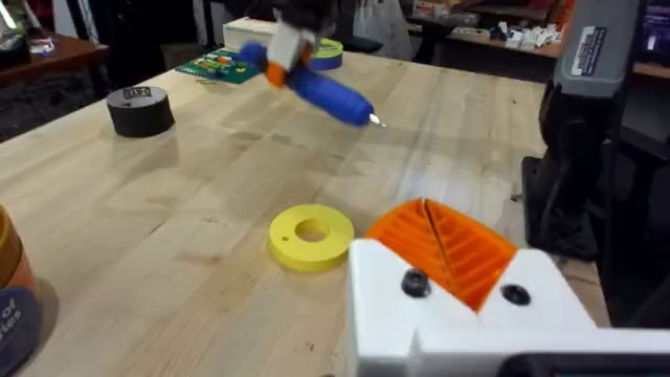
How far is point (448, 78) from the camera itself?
0.86 m

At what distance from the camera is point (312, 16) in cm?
43.9

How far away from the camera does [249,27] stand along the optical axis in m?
0.93

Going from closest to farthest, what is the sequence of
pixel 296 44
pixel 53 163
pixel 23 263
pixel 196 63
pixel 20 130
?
1. pixel 23 263
2. pixel 296 44
3. pixel 53 163
4. pixel 196 63
5. pixel 20 130

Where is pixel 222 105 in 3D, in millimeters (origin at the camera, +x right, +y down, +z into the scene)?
(-197, -156, 684)

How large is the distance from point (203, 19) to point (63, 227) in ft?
7.37

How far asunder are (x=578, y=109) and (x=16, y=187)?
0.64 m

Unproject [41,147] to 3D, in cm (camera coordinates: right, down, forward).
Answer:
(-40.9, -6.4, 53.6)

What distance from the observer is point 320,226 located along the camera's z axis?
41.6 centimetres

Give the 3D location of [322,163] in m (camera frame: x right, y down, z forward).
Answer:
(-0.013, -0.040, 0.539)

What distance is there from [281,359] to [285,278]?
0.272 feet

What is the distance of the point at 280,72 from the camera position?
0.47 m

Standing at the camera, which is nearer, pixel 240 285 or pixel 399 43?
pixel 240 285

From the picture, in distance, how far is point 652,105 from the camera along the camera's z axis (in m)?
1.46

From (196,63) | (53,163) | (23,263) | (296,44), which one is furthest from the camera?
(196,63)

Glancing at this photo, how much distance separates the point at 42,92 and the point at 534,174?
3.52 meters

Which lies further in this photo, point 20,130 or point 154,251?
point 20,130

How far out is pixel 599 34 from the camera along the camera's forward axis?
35.1 centimetres

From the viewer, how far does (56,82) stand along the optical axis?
3076 millimetres

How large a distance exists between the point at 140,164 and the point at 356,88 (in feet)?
1.47

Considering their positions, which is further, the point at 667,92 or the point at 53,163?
the point at 667,92

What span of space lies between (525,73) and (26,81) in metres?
1.86

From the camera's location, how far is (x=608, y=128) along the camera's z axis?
0.38 m
